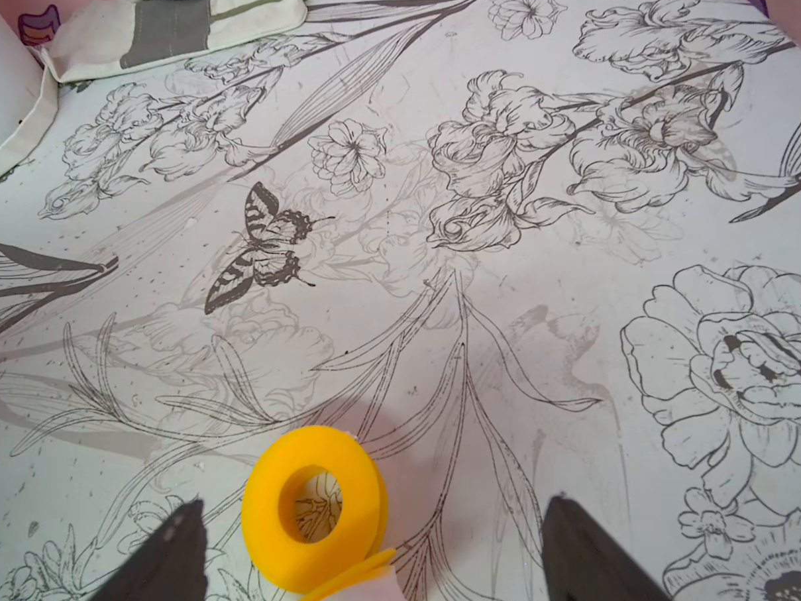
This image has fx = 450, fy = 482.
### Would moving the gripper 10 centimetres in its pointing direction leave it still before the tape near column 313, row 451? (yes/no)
No.

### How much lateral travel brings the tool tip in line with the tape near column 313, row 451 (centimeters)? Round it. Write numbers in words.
Left by three centimetres.

